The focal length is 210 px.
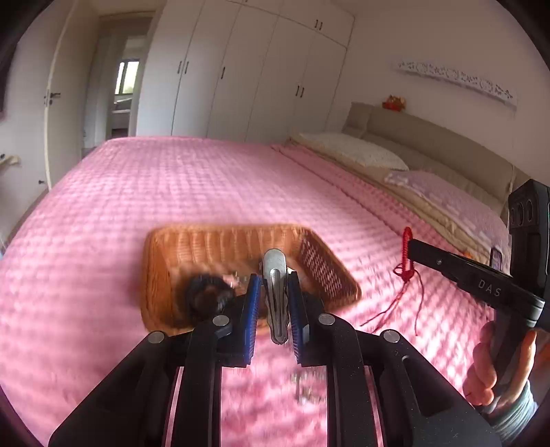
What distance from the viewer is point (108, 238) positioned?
0.999 feet

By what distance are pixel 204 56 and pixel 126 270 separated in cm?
200.0

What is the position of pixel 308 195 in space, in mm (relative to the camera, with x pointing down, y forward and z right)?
(-117, 749, 119)

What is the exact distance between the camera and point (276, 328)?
110 millimetres

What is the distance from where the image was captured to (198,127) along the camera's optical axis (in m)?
1.774

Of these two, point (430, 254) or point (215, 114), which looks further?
point (215, 114)

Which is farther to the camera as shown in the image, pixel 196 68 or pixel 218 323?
pixel 196 68

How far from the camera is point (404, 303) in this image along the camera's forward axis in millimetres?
366

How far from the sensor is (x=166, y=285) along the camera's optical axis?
0.256m

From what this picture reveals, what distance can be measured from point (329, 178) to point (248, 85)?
146.1cm

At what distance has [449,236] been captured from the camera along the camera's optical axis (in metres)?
0.654

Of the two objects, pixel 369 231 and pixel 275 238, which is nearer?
pixel 275 238

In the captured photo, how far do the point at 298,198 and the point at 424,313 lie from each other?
0.511 metres

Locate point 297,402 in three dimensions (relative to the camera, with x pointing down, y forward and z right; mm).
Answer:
(198, 178, 26)

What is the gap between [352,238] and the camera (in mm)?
556

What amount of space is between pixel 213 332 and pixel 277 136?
2.361 meters

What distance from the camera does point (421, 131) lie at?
1178 mm
